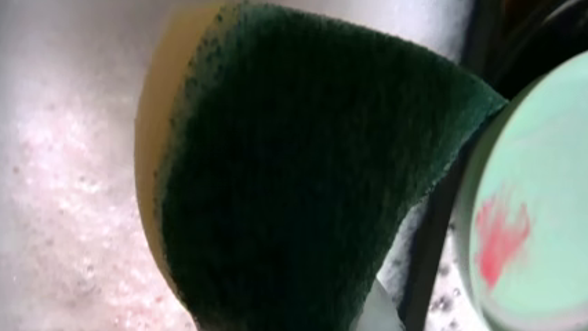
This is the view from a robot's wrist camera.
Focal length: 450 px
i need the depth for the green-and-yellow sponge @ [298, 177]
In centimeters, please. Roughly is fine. It's about 7 centimeters away.
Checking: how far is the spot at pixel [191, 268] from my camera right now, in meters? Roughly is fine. The camera is 0.07 meters from the spot at pixel [191, 268].
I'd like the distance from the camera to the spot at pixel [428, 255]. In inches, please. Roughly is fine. The depth is 8 inches.
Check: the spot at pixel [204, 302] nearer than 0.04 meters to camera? no
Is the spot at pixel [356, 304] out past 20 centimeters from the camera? no
